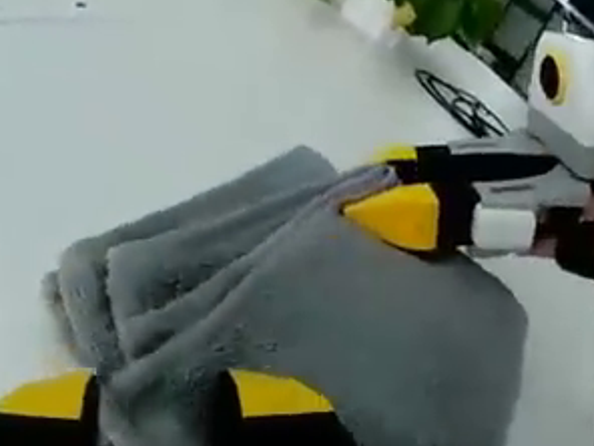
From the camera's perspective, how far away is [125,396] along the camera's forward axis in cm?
10.4

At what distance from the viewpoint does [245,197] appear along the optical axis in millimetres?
183

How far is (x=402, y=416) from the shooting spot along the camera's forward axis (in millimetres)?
143

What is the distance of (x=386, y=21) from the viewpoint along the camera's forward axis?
25.37 inches

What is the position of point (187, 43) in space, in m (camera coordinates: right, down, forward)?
(-0.087, -0.152, 0.328)

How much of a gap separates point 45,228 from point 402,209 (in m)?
0.16

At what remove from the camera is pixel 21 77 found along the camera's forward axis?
0.20 meters

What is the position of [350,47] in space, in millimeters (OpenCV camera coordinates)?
(86, -243, 569)

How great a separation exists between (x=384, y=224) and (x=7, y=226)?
0.17m

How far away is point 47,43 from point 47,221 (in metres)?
0.16

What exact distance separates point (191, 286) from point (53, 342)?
0.05 metres

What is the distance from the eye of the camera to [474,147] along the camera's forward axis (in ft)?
0.78

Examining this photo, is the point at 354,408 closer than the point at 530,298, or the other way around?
the point at 354,408

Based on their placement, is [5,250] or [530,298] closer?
[5,250]

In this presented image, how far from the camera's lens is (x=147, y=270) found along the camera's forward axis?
128mm

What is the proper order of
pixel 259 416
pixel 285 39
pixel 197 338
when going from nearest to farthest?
pixel 259 416, pixel 197 338, pixel 285 39

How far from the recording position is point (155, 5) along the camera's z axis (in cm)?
35.5

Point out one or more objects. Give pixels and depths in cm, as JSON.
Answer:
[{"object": "grey towel", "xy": [295, 316], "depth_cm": 15.2}]
